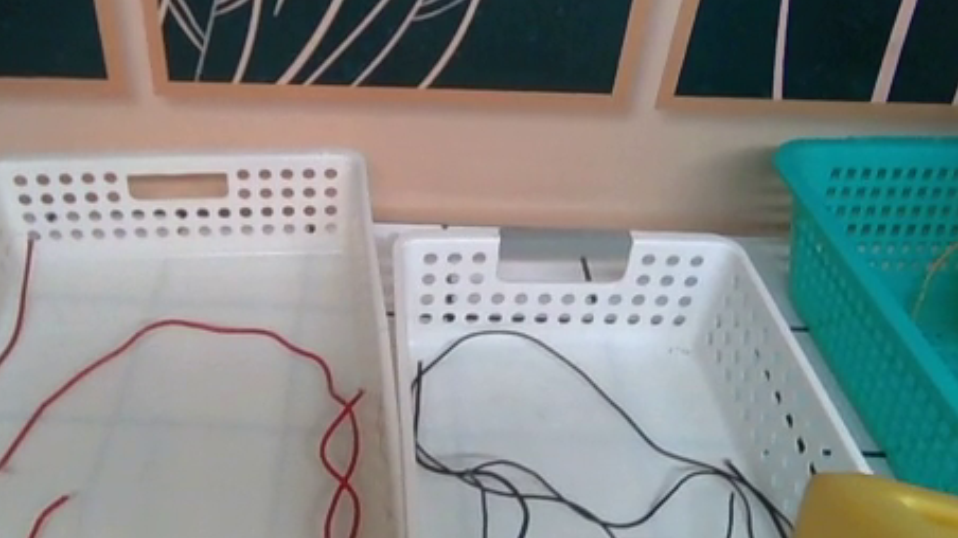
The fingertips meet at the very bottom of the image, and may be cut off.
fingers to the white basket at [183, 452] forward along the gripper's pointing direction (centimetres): 28.8
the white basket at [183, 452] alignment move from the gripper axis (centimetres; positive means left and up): (+10.7, -25.7)
